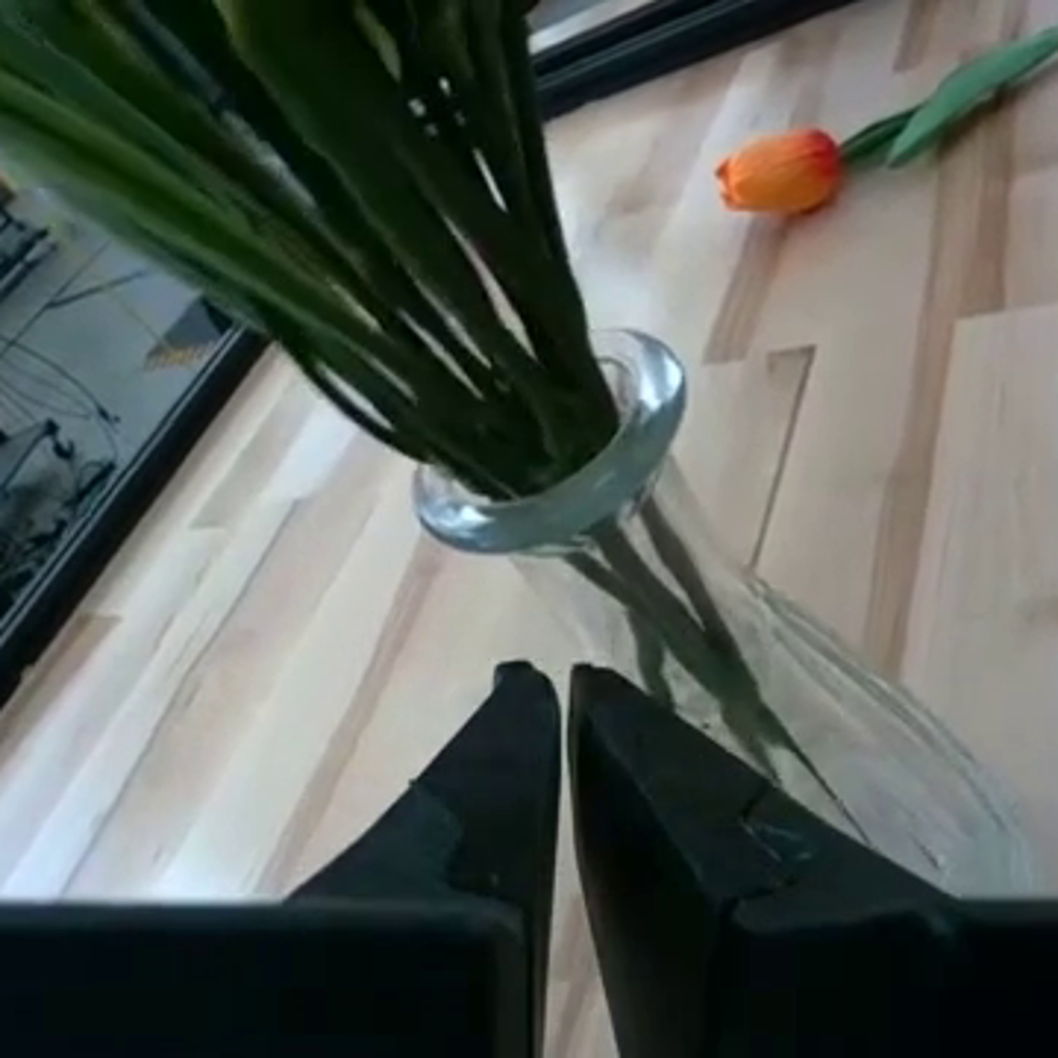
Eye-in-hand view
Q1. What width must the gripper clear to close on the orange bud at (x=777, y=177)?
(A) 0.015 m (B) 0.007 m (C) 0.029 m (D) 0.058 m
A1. C

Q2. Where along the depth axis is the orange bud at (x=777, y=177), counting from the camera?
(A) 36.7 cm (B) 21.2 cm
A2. A

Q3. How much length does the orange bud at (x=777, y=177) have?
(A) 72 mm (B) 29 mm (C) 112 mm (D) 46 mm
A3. D

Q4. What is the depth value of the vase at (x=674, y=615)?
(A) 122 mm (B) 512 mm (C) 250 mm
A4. A

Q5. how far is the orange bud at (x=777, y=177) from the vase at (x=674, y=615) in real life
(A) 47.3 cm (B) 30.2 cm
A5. B

